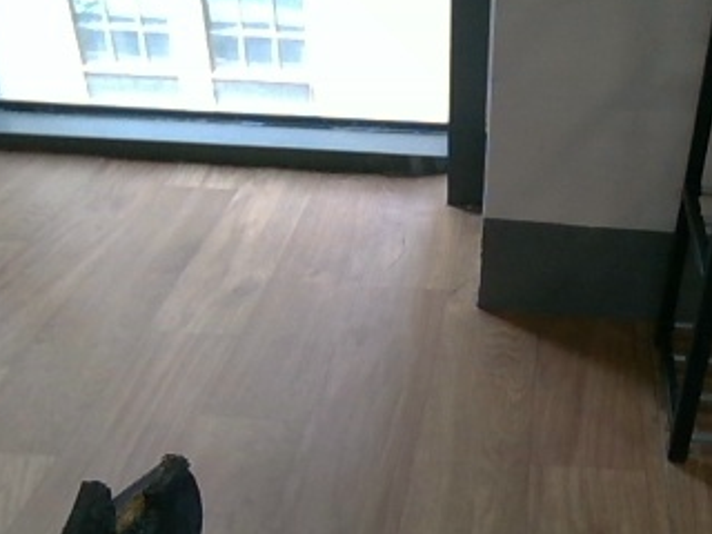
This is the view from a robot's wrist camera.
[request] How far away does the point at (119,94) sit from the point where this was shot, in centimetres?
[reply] It's roughly 150.3 centimetres from the lens.
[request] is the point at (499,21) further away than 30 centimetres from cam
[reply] yes
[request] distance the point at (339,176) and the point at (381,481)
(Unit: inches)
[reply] Roughly 25.5 inches in a straight line.
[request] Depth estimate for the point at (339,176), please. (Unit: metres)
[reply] Approximately 1.342 metres.
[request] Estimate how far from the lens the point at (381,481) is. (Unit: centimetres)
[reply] Depth: 78.1 centimetres.
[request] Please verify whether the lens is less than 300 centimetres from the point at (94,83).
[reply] yes
